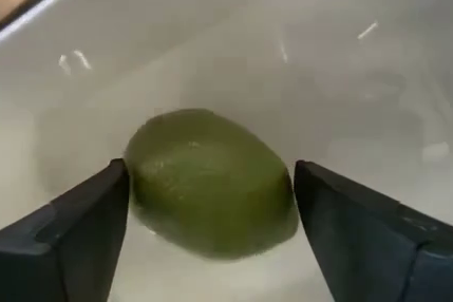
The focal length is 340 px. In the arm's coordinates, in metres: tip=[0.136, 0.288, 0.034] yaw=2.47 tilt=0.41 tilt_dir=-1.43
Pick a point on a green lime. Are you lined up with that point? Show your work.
Green lime: pixel (209, 196)
Where the gripper would land: (214, 175)
Offset right in the image ≈ 0.001 m
Offset up in the image ≈ -0.003 m
Image right, in the arm's axes = (cos(yaw), sin(yaw)) = (cos(2.47), sin(2.47)) = (-0.783, 0.622)
Image up, in the arm's axes = (-sin(yaw), cos(yaw)) = (-0.622, -0.783)
Move = offset right × image right + offset up × image up = 0.001 × (-0.783, 0.622) + (-0.003) × (-0.622, -0.783) = (0.001, 0.003) m
Goal = tip + move = (0.136, 0.288) + (0.001, 0.003) = (0.137, 0.291) m
Distance to move = √(0.001² + 0.003²) = 0.003 m
Lined up (within 0.02 m)? 0.003 < 0.02, so yes
